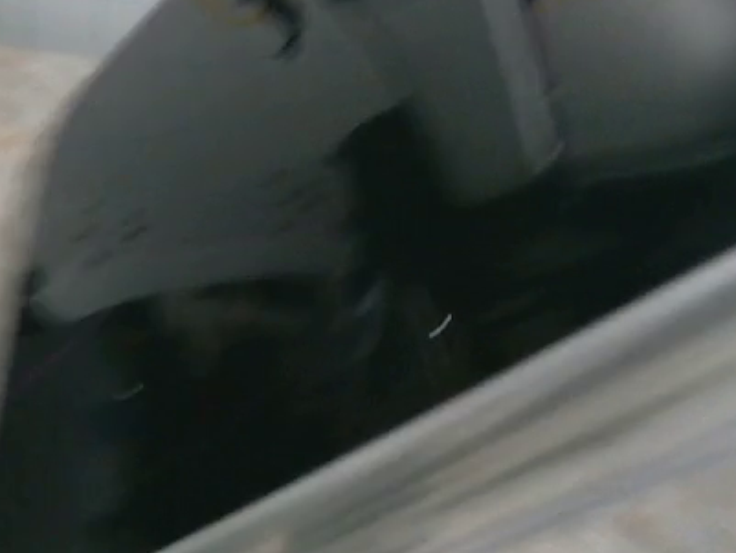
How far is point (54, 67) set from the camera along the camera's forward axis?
593mm

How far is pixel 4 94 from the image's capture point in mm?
547

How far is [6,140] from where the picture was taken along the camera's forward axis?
51.2 cm

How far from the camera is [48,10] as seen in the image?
2.099 feet
